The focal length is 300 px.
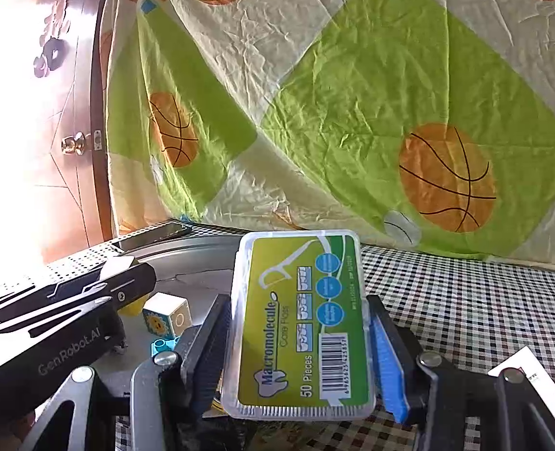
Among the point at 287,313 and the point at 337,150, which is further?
the point at 337,150

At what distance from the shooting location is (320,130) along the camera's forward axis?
1.420ft

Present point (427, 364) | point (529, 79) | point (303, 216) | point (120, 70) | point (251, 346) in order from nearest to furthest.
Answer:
1. point (427, 364)
2. point (251, 346)
3. point (529, 79)
4. point (303, 216)
5. point (120, 70)

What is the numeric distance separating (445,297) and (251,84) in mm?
438

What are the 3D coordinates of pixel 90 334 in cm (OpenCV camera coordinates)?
(-6.8, 3.9, 8.6)

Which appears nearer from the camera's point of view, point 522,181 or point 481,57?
point 481,57

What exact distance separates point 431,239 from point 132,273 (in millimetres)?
417

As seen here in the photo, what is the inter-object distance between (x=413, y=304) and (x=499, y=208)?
8.02 inches

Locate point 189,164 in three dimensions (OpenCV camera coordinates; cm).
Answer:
(-17.7, -12.0, 56.4)

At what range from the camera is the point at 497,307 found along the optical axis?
0.274 meters

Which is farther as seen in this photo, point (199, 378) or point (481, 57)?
point (481, 57)

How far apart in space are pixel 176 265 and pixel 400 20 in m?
0.459

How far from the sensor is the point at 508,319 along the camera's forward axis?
0.249m

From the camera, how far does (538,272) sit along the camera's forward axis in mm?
329

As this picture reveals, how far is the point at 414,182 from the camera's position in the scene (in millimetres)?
391

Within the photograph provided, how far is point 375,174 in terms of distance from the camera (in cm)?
41.5

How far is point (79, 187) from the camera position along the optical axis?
732 millimetres

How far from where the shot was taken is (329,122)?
1.382 ft

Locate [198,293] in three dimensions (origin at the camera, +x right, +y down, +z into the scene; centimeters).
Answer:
(-9.4, 8.0, 33.5)

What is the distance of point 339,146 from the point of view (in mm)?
428

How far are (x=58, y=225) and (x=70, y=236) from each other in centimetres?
10.7

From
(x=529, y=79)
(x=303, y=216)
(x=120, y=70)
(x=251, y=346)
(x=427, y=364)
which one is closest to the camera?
(x=427, y=364)

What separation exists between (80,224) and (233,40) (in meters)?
0.712
